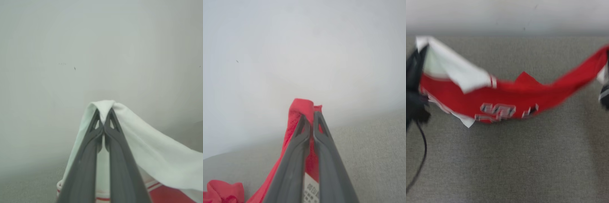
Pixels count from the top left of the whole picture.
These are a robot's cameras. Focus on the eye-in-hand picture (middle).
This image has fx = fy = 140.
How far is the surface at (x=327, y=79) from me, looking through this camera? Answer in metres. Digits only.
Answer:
0.418
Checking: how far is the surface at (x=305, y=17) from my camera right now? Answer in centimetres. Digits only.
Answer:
36.4
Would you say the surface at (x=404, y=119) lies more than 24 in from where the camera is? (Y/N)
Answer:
N
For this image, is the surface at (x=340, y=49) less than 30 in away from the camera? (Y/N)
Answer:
Y
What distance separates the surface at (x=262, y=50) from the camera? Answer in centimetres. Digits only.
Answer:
42.9
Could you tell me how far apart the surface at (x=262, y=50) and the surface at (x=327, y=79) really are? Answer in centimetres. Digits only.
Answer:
21.1
